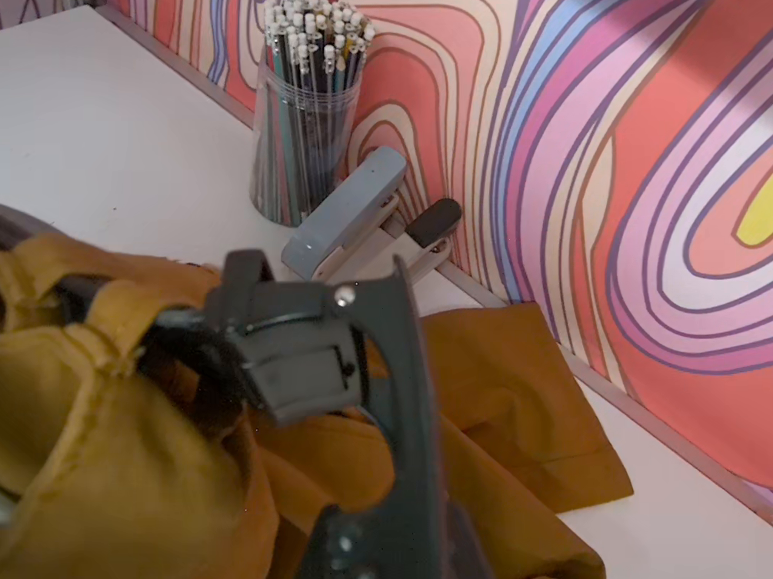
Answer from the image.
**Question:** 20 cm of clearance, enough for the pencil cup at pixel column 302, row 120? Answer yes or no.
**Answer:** yes

